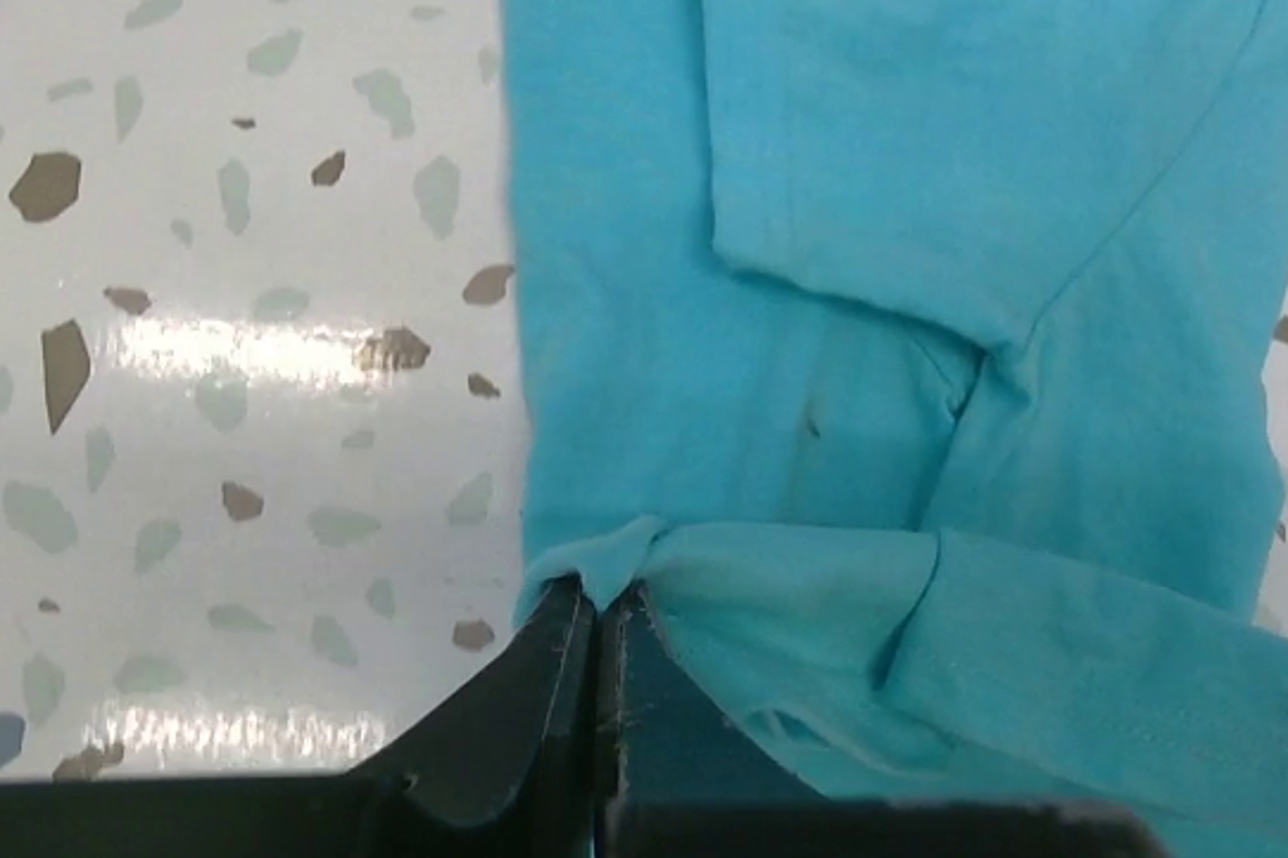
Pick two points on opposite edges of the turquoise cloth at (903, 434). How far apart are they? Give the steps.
Actual size: about 18.8 cm
Opposite edges: (535, 434), (1263, 434)
Size in the image = 1263 - 535 = 728 px
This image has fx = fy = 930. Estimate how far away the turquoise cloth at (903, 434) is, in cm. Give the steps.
Depth = focal length * actual size / size in the image = 930 * 18.8 / 728 = 24.0 cm
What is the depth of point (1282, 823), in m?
0.171
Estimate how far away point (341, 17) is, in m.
0.229
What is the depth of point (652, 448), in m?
0.230
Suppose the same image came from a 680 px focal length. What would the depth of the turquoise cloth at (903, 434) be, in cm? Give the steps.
Depth = focal length * actual size / size in the image = 680 * 18.8 / 728 = 17.6 cm
